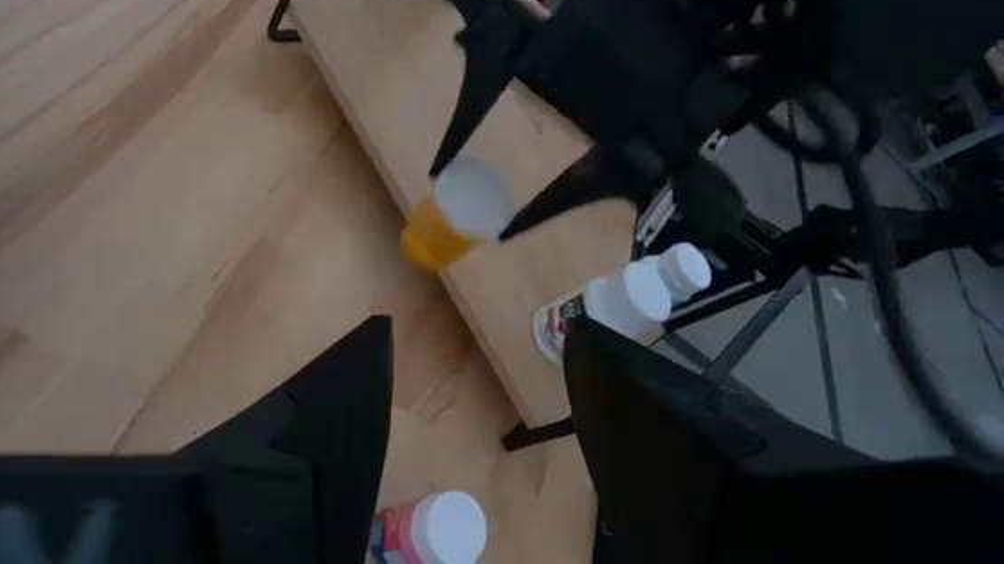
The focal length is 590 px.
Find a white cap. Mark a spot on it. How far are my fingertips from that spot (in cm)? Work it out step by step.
Where the fingertips would meet: at (485, 347), depth ≈ 11.0 cm
White cap: at (449, 525), depth ≈ 31.2 cm
Ahead = object depth - fingertip depth = 31.2 - 11.0 = 20.2 cm
Right of the fingertips ≈ 0.0 cm
Down from the fingertips ≈ 13.1 cm
Total distance = sqrt(ahead^2 + right^2 + down^2) = sqrt(20.2^2 + 0.0^2 + 13.1^2) = 24.1 cm
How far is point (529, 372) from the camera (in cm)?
43.2
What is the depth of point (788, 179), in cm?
318.8
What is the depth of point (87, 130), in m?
0.389
